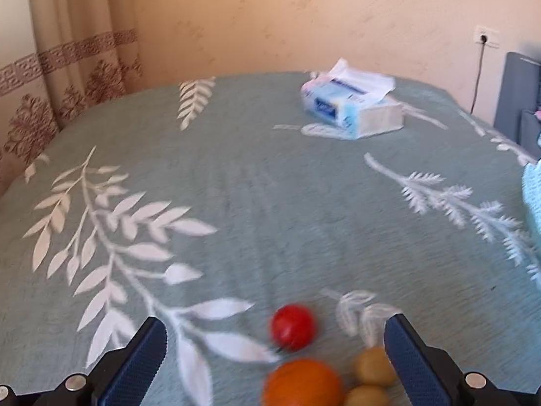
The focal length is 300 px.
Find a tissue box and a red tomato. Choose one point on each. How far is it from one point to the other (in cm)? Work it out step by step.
Tissue box: pixel (350, 105), depth ~ 34.2 cm
Red tomato: pixel (293, 327), depth ~ 16.3 cm
Gap in the image plane ~ 22.8 cm
Depth gap = 34.2 - 16.3 = 17.9 cm
Total distance = sqrt(gap in the image plane**2 + depth gap**2) = sqrt(22.8**2 + 17.9**2) = 29.0 cm
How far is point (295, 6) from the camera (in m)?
0.87
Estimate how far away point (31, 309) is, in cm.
18.0
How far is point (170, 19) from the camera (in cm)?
83.6
